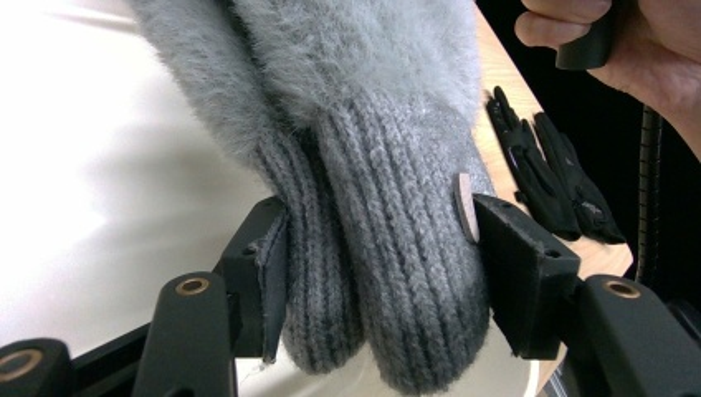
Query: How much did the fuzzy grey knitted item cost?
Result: I can't tell its price from the photo.
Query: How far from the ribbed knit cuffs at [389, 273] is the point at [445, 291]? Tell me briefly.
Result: Best guess: 1.2 centimeters.
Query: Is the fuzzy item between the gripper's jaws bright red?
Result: No, it is grey.
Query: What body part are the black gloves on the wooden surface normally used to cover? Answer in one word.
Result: Hands
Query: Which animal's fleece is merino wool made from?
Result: Merino wool comes from sheep.
